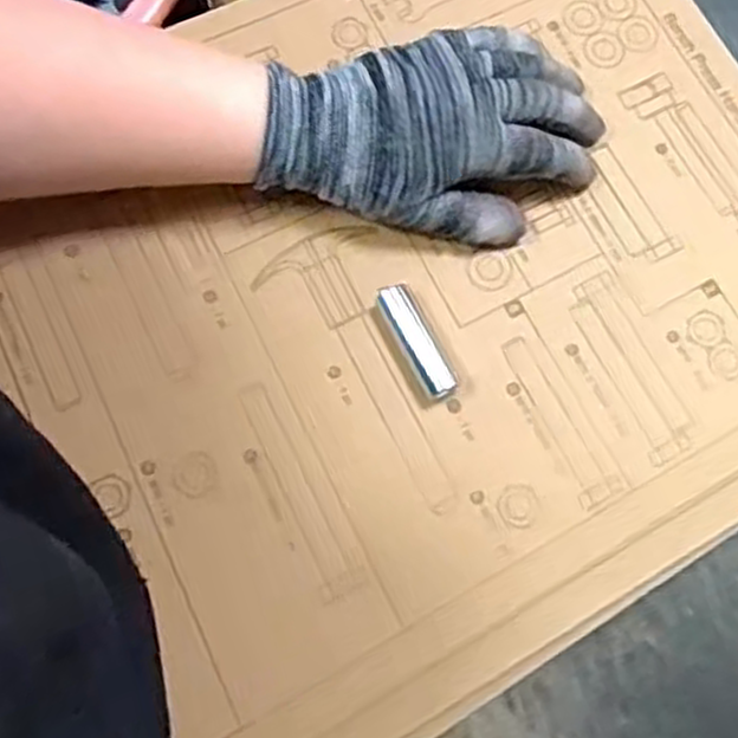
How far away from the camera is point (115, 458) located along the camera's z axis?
38.6 centimetres

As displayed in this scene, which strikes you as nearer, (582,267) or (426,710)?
(426,710)

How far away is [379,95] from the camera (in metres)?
0.375

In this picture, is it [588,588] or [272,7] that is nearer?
[588,588]

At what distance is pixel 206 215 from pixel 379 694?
0.208m

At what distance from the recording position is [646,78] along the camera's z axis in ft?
1.408

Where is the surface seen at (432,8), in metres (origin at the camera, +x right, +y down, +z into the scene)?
(0.032, -0.181, 0.431)

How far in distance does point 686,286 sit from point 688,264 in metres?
0.011

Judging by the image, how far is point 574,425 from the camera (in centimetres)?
39.3

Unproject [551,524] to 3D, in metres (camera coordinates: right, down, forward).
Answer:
(0.075, 0.061, 0.382)

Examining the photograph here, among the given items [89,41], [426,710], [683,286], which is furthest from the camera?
[683,286]

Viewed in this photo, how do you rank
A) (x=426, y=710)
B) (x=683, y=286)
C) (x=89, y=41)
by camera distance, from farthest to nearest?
1. (x=683, y=286)
2. (x=426, y=710)
3. (x=89, y=41)

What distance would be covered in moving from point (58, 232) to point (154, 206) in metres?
0.042

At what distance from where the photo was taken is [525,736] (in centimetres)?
39.1

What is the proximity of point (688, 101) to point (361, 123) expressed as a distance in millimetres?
175

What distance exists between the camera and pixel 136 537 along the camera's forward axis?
38.0 centimetres

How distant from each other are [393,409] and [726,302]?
0.521 feet

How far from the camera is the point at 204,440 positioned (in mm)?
389

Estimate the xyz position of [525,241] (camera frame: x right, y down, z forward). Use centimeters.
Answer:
(7.2, -5.9, 40.9)

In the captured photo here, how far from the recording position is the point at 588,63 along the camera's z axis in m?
0.430

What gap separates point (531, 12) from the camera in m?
0.433

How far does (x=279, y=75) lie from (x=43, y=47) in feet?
0.298
